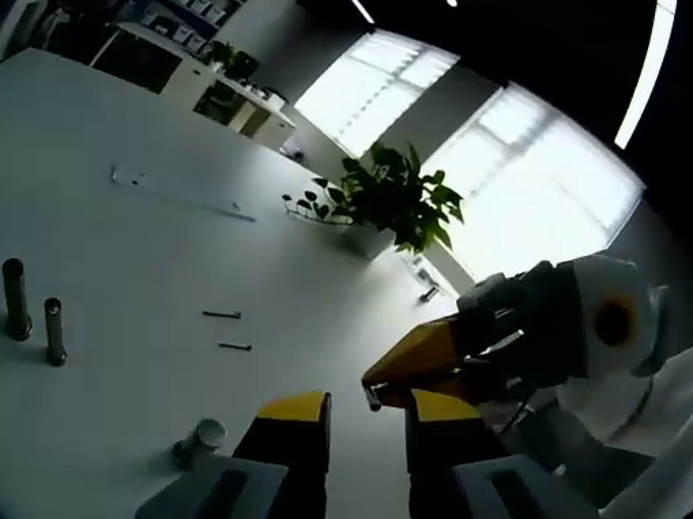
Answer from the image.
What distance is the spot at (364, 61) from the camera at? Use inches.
About 130.3 inches.
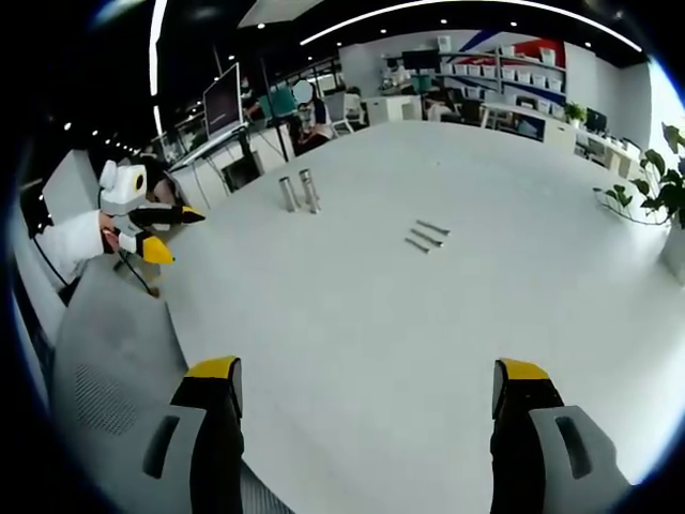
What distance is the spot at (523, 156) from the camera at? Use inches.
About 18.7 inches.
